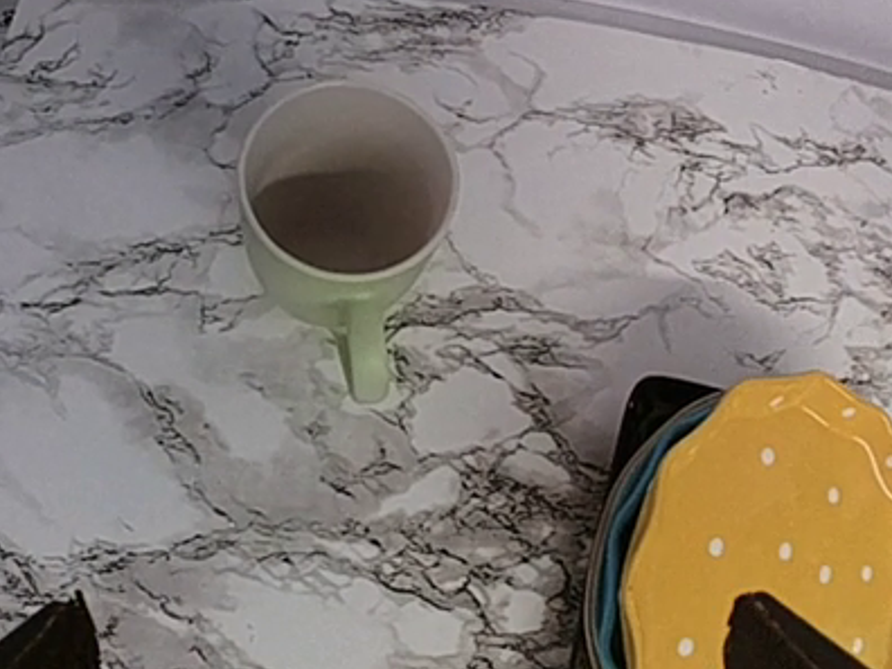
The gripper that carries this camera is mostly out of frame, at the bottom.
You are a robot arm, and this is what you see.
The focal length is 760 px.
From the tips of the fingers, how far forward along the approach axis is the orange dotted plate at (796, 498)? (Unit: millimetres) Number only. 169
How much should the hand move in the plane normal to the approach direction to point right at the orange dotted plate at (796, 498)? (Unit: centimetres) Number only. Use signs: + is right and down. [18, 14]
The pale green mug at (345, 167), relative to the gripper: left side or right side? left
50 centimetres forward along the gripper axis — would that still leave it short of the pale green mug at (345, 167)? No
